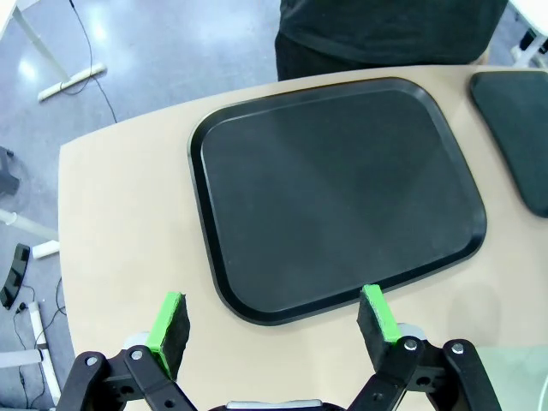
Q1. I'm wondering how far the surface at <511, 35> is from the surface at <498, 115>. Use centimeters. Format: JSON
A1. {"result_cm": 241.1}

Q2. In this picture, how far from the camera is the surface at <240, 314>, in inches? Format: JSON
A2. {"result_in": 11.8}

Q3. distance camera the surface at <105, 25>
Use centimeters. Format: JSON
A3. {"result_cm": 159.9}

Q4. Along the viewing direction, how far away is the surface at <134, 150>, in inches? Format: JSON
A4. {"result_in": 14.5}

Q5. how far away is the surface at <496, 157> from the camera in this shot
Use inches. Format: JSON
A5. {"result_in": 14.8}

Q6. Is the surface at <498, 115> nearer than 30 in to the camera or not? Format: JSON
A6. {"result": true}

